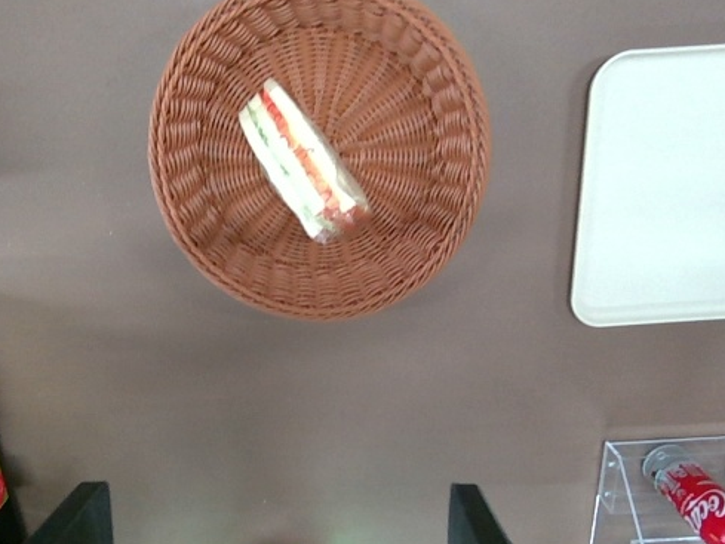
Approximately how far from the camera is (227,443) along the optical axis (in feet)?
2.097

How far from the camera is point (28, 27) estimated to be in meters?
0.503

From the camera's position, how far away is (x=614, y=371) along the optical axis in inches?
25.29

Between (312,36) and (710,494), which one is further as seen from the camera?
(710,494)

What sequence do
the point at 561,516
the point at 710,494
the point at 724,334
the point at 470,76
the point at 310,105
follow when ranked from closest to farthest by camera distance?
the point at 470,76 < the point at 310,105 < the point at 710,494 < the point at 724,334 < the point at 561,516

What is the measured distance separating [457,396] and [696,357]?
263 millimetres

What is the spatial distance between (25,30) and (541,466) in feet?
2.283

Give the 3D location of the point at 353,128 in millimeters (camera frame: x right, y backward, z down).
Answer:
(-9, -537, -131)

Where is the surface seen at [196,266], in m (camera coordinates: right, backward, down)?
(-0.153, -0.522, -0.005)

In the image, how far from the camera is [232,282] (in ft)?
1.742

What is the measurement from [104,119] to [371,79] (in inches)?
9.82

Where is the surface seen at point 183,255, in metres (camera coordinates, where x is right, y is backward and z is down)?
(-0.181, -0.573, -0.016)

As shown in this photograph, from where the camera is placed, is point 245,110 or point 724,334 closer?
point 245,110

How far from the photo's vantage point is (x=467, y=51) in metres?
0.535

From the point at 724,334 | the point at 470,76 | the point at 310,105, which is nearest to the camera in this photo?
the point at 470,76

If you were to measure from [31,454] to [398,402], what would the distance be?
0.426m

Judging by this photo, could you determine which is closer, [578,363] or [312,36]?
[312,36]

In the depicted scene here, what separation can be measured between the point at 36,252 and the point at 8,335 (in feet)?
0.335

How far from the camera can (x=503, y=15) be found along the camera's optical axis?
0.529 m

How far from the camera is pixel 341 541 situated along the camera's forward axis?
2.266 feet

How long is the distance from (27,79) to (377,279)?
370 mm

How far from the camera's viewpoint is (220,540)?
0.679 m

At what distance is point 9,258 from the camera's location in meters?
0.560
